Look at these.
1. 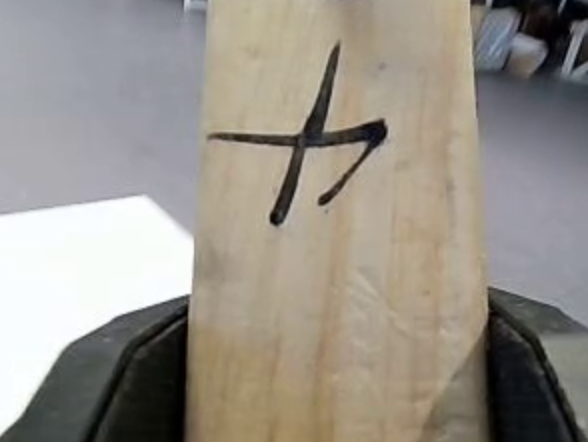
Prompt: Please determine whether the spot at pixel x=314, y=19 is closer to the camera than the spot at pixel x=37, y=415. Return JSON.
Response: {"value": false}

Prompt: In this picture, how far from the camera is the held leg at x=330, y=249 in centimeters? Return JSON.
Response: {"value_cm": 8.4}

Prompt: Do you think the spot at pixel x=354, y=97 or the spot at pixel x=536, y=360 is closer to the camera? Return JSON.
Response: {"value": "spot at pixel x=536, y=360"}

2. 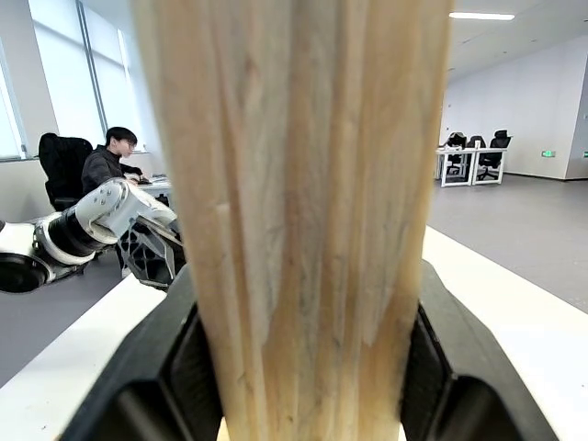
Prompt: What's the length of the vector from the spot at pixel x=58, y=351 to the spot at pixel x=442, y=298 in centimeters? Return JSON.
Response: {"value_cm": 44.7}

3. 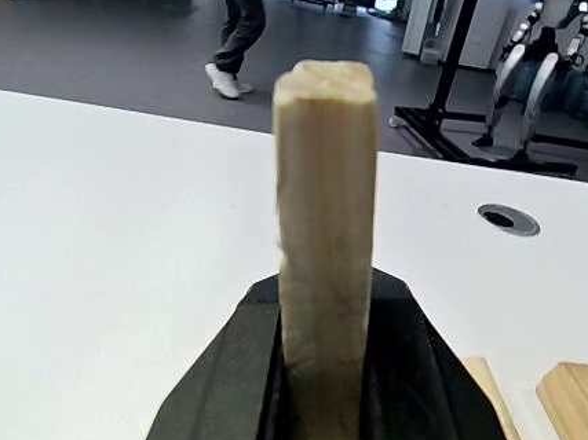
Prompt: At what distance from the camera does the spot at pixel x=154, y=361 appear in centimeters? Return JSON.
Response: {"value_cm": 20.8}

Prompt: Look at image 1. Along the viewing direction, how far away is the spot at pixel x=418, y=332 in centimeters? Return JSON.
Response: {"value_cm": 7.9}

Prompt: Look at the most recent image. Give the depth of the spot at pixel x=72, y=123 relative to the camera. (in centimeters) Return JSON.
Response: {"value_cm": 42.9}

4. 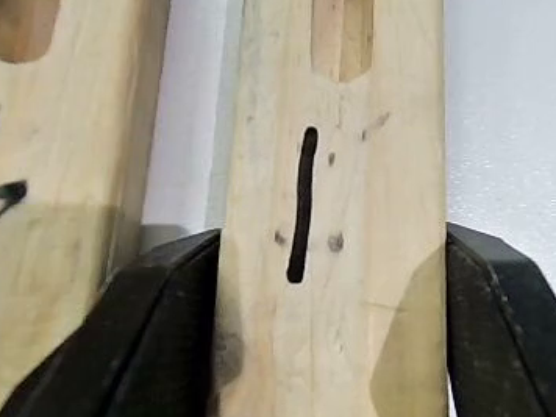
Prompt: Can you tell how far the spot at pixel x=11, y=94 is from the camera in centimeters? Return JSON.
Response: {"value_cm": 10.0}

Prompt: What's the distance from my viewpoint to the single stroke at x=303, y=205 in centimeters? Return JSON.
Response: {"value_cm": 8.9}

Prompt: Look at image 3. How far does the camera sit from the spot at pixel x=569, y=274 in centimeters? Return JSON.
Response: {"value_cm": 31.1}

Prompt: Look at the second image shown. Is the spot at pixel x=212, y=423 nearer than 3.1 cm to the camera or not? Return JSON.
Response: {"value": false}

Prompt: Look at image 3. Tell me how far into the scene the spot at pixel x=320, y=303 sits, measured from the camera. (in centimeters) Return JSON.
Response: {"value_cm": 6.0}

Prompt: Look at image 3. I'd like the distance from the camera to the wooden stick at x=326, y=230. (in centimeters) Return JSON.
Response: {"value_cm": 5.9}

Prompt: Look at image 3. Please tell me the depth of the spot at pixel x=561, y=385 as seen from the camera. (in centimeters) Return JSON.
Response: {"value_cm": 19.1}

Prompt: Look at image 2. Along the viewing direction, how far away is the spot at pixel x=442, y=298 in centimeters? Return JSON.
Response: {"value_cm": 6.1}

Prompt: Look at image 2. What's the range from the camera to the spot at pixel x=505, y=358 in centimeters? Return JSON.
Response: {"value_cm": 5.4}

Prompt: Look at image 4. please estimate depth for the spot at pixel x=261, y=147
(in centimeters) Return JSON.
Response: {"value_cm": 9.1}

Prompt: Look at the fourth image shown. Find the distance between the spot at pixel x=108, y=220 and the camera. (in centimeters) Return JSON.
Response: {"value_cm": 9.1}

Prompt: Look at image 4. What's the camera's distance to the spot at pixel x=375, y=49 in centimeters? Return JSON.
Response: {"value_cm": 9.4}

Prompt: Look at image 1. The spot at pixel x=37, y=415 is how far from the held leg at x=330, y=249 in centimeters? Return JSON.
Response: {"value_cm": 4.2}

